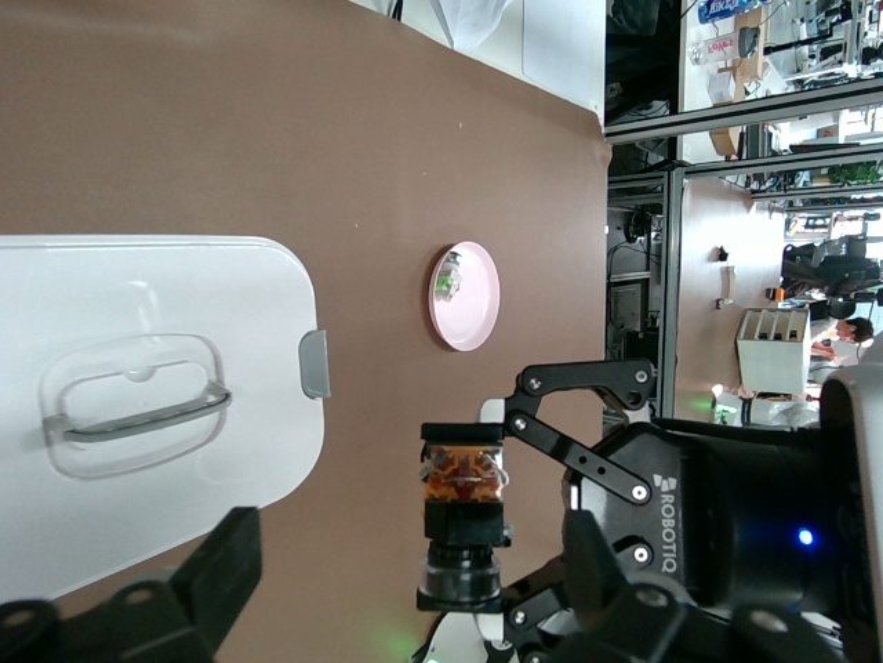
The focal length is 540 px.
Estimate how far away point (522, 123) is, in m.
1.02
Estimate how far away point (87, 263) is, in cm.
35.5
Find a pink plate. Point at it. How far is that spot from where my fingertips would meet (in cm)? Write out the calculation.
Where the fingertips would meet: at (412, 540), depth ≈ 16.4 cm
Pink plate: at (464, 321), depth ≈ 90.2 cm
Ahead = object depth − fingertip depth = 90.2 − 16.4 = 73.8 cm
Right of the fingertips ≈ 4.2 cm
Down from the fingertips ≈ -9.0 cm
Total distance = √(ahead² + right² + down²) = √(73.8² + 4.2² + (-9.0)²) = 74.5 cm
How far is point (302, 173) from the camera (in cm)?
65.4
